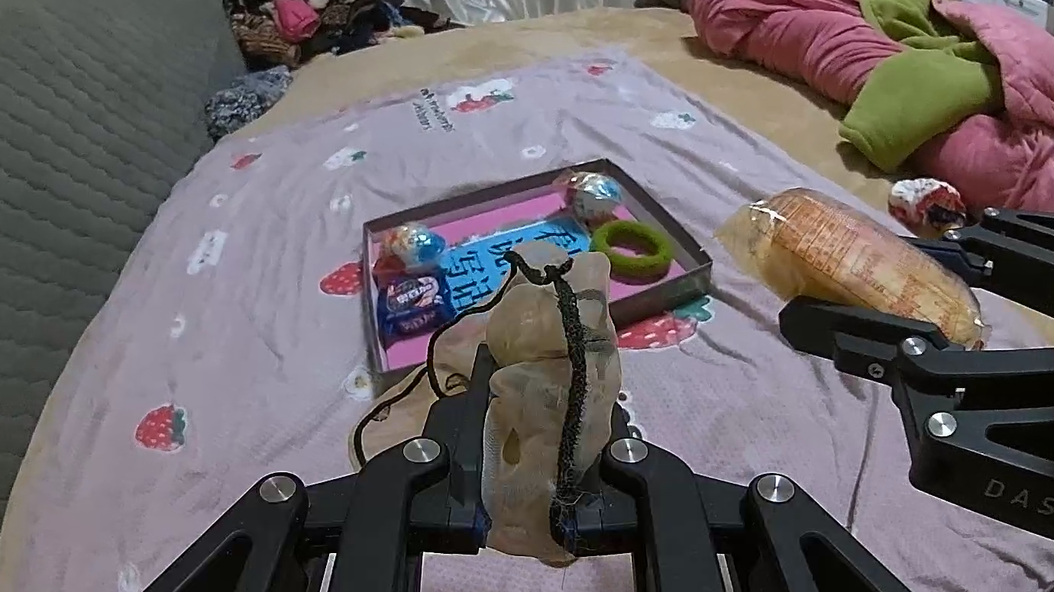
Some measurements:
- estimated width of the blue snack packet at pixel (412,304): 6.8 cm
- d(the blue snack packet at pixel (412,304), the pink quilt at pixel (819,39)): 85.0 cm
